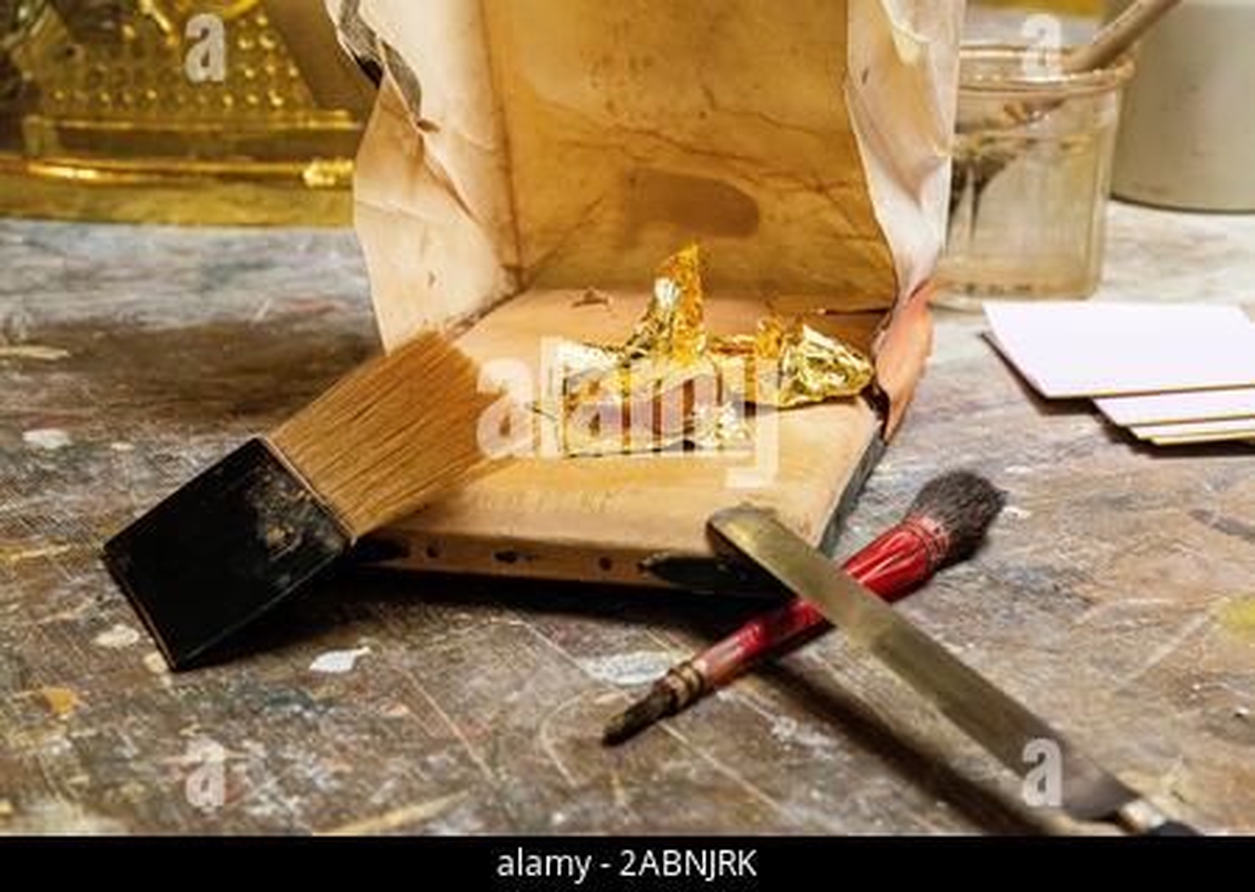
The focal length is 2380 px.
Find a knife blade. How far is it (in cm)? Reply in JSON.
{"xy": [941, 675], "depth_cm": 57.8}
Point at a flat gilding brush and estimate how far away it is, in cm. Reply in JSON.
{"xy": [302, 497], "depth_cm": 64.6}
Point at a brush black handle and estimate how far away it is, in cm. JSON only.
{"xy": [224, 550], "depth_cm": 64.1}
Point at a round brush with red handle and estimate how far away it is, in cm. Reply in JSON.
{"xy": [871, 567], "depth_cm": 65.0}
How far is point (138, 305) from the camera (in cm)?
92.6
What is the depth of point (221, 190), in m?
1.06
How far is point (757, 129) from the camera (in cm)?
83.0
